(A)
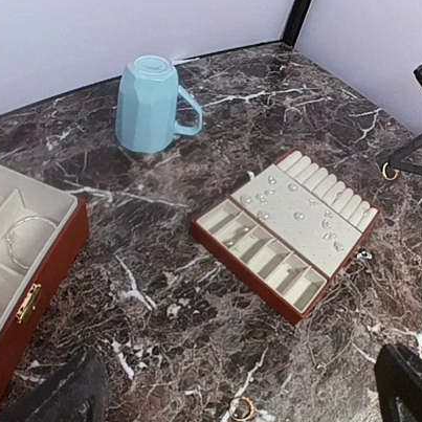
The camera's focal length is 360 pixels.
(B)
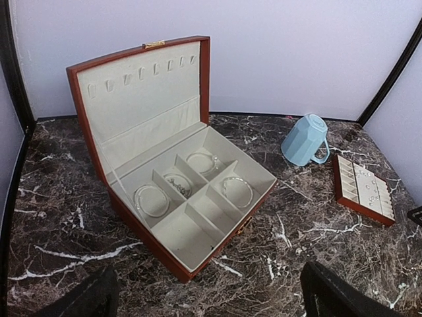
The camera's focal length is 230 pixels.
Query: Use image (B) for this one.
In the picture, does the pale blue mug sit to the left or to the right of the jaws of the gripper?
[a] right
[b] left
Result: [a] right
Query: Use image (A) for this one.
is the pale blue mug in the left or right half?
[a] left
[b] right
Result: [a] left
